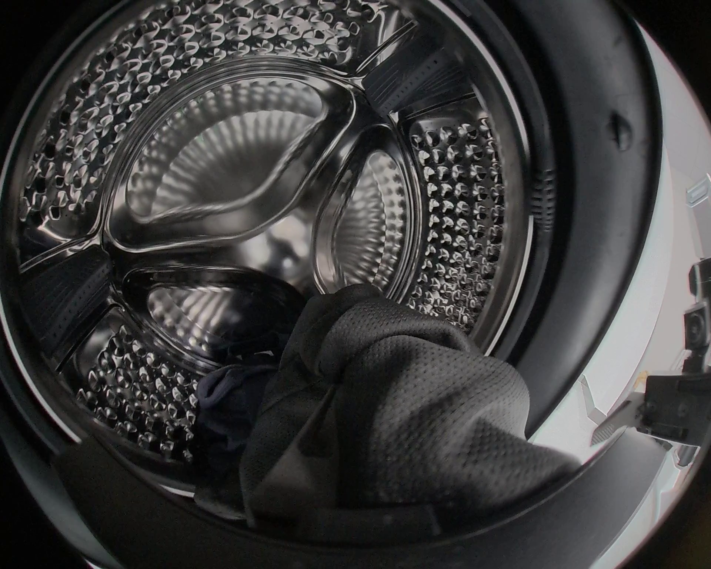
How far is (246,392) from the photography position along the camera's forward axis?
0.155 metres

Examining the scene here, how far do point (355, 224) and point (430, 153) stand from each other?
165mm

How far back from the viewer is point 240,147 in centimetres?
18.8

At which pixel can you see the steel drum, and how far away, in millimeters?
[223,147], 179 millimeters

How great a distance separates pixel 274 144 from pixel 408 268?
0.304m

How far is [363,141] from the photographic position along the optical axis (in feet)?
0.798

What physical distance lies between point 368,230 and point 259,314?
8.60 inches

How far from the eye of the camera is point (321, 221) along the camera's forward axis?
24.4cm

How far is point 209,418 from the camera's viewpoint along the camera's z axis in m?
0.126

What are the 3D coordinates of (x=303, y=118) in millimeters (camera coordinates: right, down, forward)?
(-70, -224, 206)

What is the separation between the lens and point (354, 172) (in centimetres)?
25.4

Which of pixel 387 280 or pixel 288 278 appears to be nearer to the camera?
pixel 288 278

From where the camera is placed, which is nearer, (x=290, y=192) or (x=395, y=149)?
(x=290, y=192)

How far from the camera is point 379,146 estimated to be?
0.262 meters

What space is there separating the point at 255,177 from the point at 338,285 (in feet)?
0.617

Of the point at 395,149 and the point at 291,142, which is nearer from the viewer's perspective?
the point at 291,142

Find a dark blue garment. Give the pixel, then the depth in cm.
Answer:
[229, 392], 15.1 cm

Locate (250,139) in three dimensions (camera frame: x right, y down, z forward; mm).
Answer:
(-134, -186, 191)

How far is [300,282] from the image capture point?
25.2 cm
